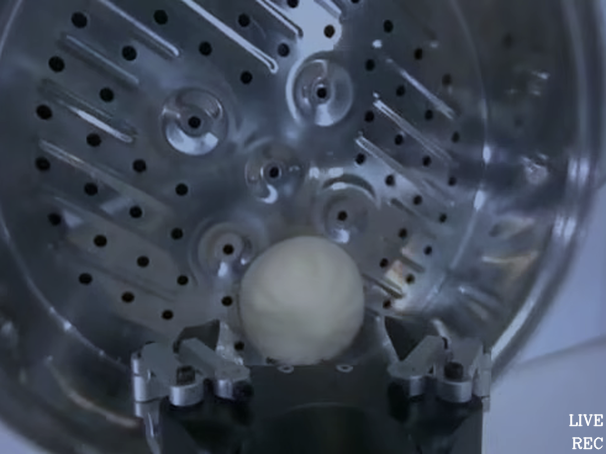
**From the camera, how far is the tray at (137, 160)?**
21.0 centimeters

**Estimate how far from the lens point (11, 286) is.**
18.9 centimeters

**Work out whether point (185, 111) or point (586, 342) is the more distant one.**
point (586, 342)

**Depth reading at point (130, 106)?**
20.1 centimeters

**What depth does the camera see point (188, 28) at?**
20.0 centimeters

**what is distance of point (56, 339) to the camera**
20.0 centimeters

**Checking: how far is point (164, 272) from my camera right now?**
23.0 centimeters

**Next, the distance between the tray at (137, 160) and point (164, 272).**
6.4 centimeters

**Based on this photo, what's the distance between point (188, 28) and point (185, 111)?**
4.0 centimeters

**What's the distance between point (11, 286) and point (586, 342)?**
63.3 centimeters

